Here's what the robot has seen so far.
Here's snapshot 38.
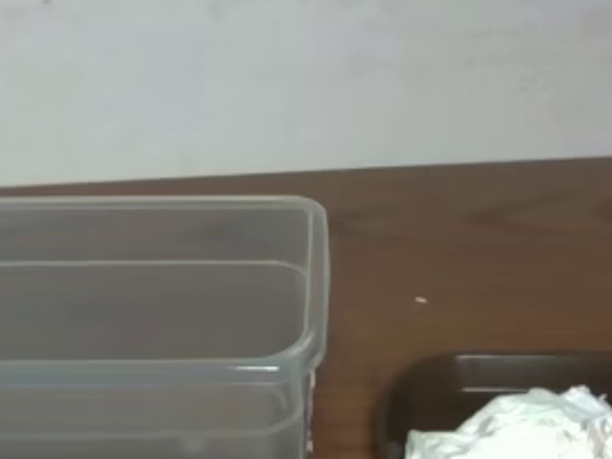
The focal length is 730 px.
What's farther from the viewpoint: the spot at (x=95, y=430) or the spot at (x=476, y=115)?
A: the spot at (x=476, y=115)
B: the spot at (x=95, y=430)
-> A: the spot at (x=476, y=115)
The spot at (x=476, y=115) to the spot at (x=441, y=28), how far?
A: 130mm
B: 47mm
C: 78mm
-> C: 78mm
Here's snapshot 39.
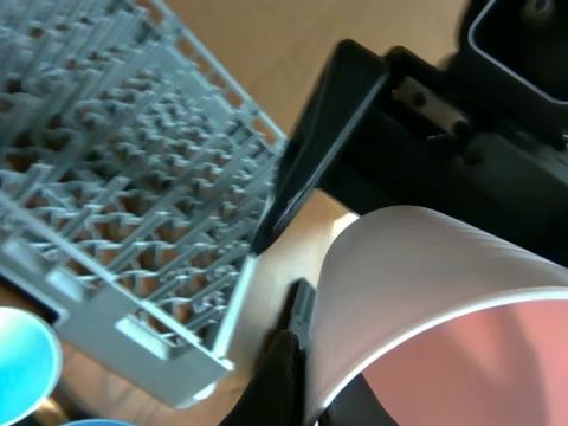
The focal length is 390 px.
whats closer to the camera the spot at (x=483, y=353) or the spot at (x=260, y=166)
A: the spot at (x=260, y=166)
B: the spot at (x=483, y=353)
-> B: the spot at (x=483, y=353)
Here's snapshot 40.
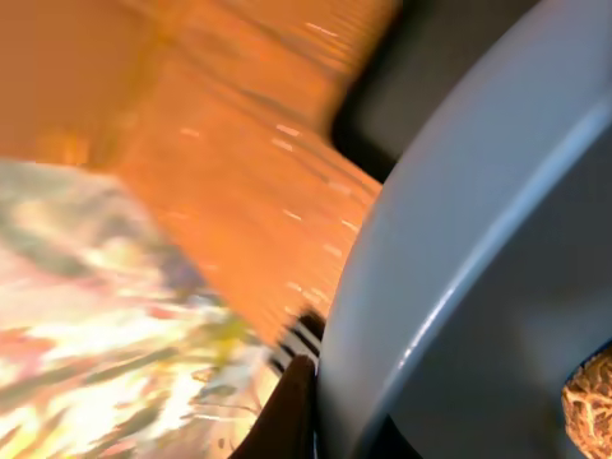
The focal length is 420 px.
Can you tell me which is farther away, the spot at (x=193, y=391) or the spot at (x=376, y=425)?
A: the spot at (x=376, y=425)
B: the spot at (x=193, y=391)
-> B: the spot at (x=193, y=391)
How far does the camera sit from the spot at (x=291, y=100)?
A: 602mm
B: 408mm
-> B: 408mm
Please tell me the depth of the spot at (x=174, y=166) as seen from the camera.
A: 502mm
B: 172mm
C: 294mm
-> A: 502mm
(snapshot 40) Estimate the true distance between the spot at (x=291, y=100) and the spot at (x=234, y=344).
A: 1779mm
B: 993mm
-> B: 993mm
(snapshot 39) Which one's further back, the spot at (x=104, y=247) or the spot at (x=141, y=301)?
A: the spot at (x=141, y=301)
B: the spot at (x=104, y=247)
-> B: the spot at (x=104, y=247)
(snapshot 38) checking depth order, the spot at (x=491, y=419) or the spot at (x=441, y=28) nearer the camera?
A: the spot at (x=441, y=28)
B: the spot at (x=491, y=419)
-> B: the spot at (x=491, y=419)
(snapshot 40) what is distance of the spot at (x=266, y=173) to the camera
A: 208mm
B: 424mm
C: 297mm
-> B: 424mm
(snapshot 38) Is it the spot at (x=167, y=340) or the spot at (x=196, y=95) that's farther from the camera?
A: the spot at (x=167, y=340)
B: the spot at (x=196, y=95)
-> B: the spot at (x=196, y=95)
